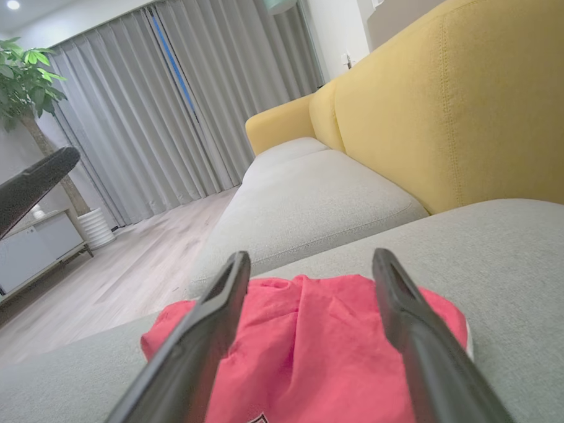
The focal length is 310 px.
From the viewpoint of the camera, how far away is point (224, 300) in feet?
0.280

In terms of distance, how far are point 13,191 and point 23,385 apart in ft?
1.164

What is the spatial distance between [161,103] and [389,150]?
10.934 feet

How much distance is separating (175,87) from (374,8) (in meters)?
2.536

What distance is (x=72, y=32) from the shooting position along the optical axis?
3334mm

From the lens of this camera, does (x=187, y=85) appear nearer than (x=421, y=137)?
No

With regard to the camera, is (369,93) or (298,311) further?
(369,93)

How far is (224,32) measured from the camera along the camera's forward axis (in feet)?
11.017

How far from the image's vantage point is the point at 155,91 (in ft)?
11.536

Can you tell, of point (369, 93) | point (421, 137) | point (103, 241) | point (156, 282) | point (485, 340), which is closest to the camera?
point (485, 340)

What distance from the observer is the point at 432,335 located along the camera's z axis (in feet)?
0.223

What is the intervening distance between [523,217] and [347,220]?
12.40 inches

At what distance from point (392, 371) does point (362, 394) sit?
2.4cm

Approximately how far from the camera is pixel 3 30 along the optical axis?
3277 millimetres

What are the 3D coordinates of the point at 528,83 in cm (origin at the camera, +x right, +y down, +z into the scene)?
(40.8, -21.4, 48.2)

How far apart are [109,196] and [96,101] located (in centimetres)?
104.9

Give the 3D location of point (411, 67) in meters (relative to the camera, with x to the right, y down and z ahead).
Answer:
(0.246, -0.274, 0.581)

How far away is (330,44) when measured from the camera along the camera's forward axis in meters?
2.539

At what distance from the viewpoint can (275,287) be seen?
10.52 inches

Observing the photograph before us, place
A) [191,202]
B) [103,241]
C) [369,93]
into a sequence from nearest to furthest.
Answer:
[369,93] → [103,241] → [191,202]

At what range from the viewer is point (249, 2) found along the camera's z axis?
3.284 meters

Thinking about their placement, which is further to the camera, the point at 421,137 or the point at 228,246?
the point at 228,246

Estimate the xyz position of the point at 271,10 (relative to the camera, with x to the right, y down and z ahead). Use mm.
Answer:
(-88, -1795, 2872)
